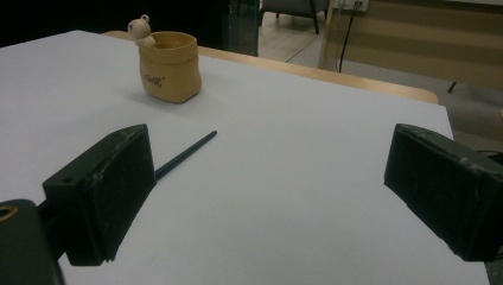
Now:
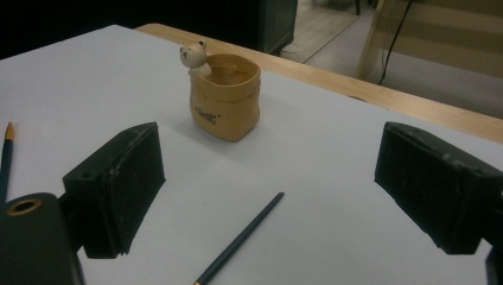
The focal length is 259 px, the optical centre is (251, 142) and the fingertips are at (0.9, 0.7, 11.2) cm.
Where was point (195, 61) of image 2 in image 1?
[139, 32]
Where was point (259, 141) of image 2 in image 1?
[202, 103]
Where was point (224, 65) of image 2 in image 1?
[169, 43]
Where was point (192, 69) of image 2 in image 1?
[138, 39]
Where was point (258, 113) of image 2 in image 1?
[199, 79]
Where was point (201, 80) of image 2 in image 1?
[145, 47]
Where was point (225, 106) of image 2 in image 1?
[167, 68]
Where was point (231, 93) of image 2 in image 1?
[171, 56]
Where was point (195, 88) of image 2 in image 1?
[142, 56]
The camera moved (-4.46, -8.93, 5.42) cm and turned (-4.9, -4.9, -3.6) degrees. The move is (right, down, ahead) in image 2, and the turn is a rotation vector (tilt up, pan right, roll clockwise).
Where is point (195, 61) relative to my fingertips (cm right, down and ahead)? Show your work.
Same point in image 1: (139, 32)
Lens distortion: small
Corrected for the turn = (139, 32) rotated by (4.9, 4.9, 3.6) degrees = (168, 3)
Disparity in y = 3 - 61 = -58 px
Pixels from centre = 3 - 142 = -139 px
Depth = (focal length * move down - pixels from centre * move ahead) / disparity = (259 * (-8.93) - (-139) * 5.42) / (-58) = (-2312.87 - (-753.38)) / (-58) = -1559.49 / (-58) = 26.9 cm
Right of the camera = (x - centre x) * depth / focal length = (195 - 251) * 26.9 / 259 = -5.8 cm
Down from the camera = (y - centre y) * depth / focal length = (61 - 142) * 26.9 / 259 = -8.4 cm
Offset = (right, down, depth) - fingertips = (-5.8, -8.4, 26.9) - (0.9, 0.7, 11.2) = (-6.7, -9.1, 15.7) cm
Between the fingers? no
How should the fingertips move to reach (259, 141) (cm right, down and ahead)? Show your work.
Same point in image 1: (202, 103)
Lens distortion: small
Corrected for the turn = (202, 103) rotated by (4.9, 4.9, 3.6) degrees = (227, 78)
Disparity in y = 78 - 141 = -63 px
Pixels from centre = 78 - 142 = -64 px
Depth = (focal length * move down - pixels from centre * move ahead) / disparity = (259 * (-8.93) - (-64) * 5.42) / (-63) = (-2312.87 - (-346.88)) / (-63) = -1965.99 / (-63) = 31.2 cm
Right of the camera = (x - centre x) * depth / focal length = (259 - 251) * 31.2 / 259 = 1.0 cm
Down from the camera = (y - centre y) * depth / focal length = (141 - 142) * 31.2 / 259 = -0.1 cm
Offset = (right, down, depth) - fingertips = (1.0, -0.1, 31.2) - (0.9, 0.7, 11.2) = (0.1, -0.8, 20.0) cm
Between the fingers? no
